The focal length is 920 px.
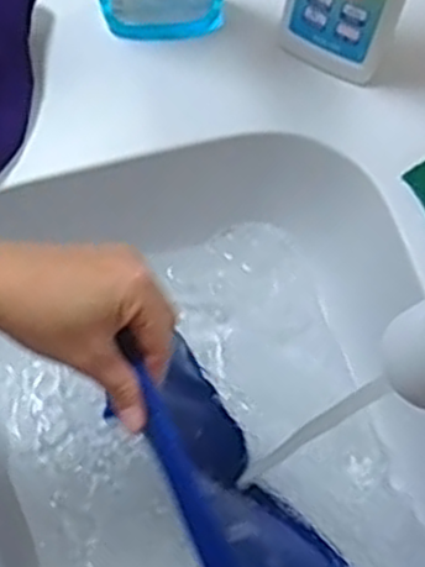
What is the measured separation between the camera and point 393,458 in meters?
0.68

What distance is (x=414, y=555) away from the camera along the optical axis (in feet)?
2.14

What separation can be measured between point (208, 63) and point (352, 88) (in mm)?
106

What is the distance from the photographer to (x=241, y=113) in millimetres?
669

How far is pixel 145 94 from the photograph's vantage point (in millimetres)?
671

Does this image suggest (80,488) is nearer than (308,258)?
Yes

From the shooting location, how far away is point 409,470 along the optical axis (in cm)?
67.2

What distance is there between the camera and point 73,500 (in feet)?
2.17

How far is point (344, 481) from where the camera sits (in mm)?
666

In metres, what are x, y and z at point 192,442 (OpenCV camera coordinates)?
(-0.015, 0.114, 0.650)

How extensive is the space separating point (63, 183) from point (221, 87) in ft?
0.45

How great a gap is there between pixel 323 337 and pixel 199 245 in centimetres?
12.2

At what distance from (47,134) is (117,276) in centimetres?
21.6

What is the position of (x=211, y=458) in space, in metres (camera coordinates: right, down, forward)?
(-0.001, 0.126, 0.657)

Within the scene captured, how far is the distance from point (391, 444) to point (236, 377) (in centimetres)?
12.5

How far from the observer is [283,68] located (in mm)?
685

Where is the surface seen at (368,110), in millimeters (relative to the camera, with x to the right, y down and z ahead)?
(111, -123, 671)

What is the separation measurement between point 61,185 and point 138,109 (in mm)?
80

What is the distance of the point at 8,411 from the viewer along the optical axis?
0.67 m
